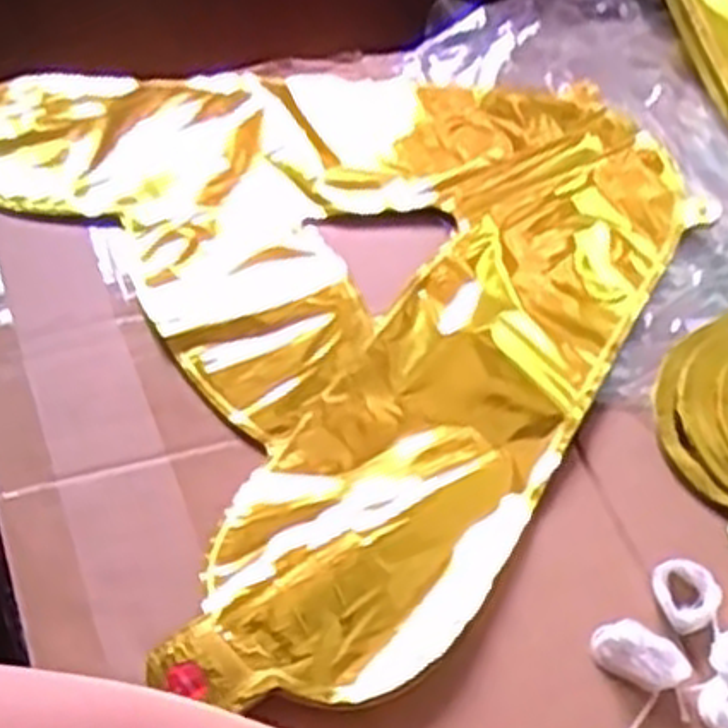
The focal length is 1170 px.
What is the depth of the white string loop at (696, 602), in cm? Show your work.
Opposite edges: (683, 558), (683, 637)
True span ≈ 3.2 cm
Span in pixels = 637 - 558 = 79 px
Depth = focal length × true span / span in pixels = 1170 × 3.2 / 79 = 47.4 cm
